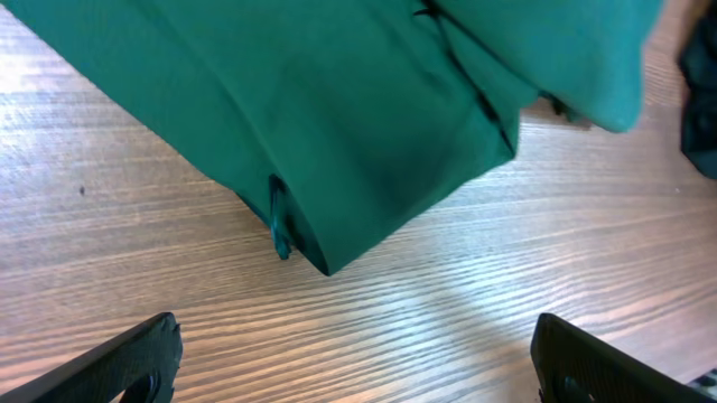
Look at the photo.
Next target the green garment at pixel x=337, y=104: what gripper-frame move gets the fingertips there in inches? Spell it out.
zero inches left, one inch up, five inches forward

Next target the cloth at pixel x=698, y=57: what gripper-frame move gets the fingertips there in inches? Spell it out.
thirteen inches right, two inches up, twelve inches forward

